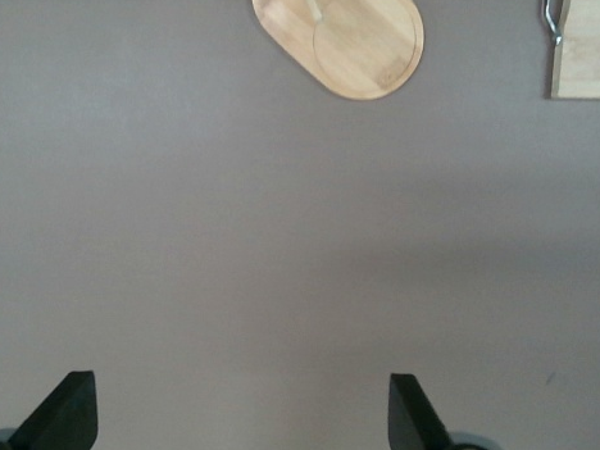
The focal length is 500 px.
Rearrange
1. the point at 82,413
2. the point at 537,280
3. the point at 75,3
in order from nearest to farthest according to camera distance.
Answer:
the point at 82,413 < the point at 75,3 < the point at 537,280

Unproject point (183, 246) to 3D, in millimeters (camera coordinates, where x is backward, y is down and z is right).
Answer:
(-628, 28, -149)

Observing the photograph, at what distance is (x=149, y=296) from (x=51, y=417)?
21.22 inches

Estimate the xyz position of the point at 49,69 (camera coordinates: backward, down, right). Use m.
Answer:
(-0.586, -0.190, -0.307)

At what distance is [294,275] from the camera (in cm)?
63.8

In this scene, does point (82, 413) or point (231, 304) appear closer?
point (82, 413)

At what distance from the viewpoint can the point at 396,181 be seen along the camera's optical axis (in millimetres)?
620

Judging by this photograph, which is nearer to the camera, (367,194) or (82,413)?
(82,413)

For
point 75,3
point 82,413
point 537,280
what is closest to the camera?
point 82,413

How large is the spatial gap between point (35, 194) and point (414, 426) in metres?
0.616

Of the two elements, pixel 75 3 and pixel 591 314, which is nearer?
pixel 75 3

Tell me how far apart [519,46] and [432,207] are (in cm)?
21.4

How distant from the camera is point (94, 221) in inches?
24.41

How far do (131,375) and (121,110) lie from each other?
1.140 feet

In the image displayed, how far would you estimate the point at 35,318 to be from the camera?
64.1 centimetres

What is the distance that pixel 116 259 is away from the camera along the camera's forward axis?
2.065ft

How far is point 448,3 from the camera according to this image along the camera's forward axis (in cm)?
58.4

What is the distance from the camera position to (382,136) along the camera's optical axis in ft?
2.002

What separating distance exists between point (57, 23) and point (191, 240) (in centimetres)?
30.9

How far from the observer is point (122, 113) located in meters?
0.597

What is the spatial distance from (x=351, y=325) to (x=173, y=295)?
0.234 meters

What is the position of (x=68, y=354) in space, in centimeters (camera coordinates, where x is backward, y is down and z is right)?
(-65.1, 17.4, -31.1)

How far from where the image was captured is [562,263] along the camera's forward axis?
644 millimetres
